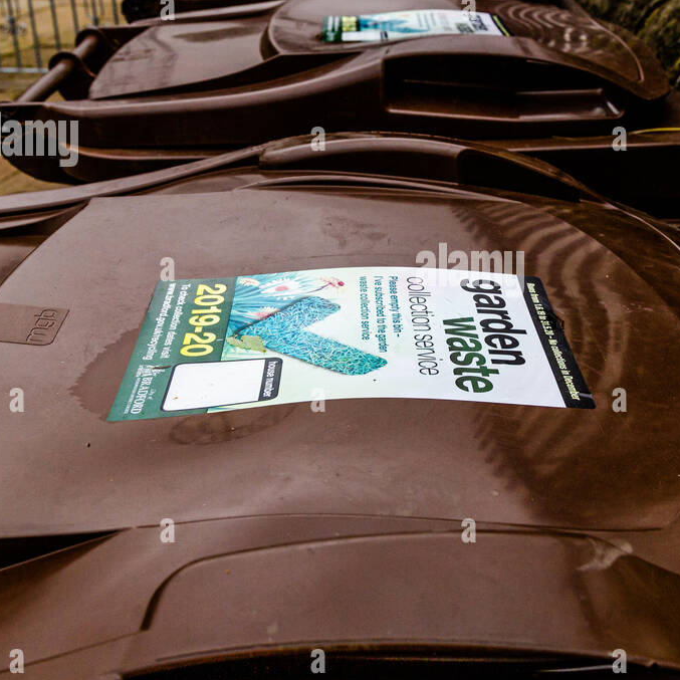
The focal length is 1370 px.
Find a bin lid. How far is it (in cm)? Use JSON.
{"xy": [379, 37], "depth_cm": 152.4}
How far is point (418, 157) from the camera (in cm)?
123.2
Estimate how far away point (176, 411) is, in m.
0.903
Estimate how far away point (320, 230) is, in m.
1.097
